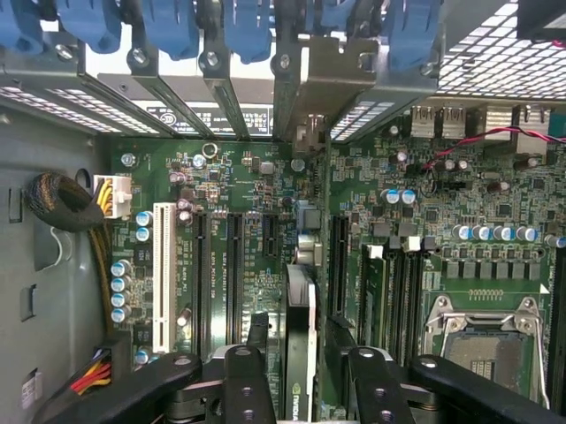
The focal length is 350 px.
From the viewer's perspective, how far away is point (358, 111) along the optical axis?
128 mm

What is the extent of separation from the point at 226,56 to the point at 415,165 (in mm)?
140

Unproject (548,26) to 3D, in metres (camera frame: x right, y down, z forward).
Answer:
(0.060, -0.043, 0.078)

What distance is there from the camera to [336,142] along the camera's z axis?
0.675ft

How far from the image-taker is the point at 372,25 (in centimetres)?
9.4

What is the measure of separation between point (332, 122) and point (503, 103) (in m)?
0.098

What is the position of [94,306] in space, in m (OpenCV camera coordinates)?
(-0.109, 0.053, 0.200)

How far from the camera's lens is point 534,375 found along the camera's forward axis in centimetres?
21.9

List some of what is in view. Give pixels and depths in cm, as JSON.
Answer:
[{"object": "gpu", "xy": [302, 328], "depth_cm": 13.5}, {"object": "CPU socket", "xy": [482, 340], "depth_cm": 21.6}, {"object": "green motherboard", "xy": [239, 177], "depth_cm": 20.8}]

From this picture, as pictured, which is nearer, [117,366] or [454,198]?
[117,366]

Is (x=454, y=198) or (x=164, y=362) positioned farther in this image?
(x=454, y=198)

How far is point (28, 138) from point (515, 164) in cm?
25.8

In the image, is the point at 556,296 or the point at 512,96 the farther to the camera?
the point at 556,296

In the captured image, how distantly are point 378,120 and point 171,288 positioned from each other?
0.144m

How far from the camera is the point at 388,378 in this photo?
91 millimetres

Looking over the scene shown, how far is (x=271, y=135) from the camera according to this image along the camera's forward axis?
0.195m

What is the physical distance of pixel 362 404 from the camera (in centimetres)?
7.8

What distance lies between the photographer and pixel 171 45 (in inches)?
3.49
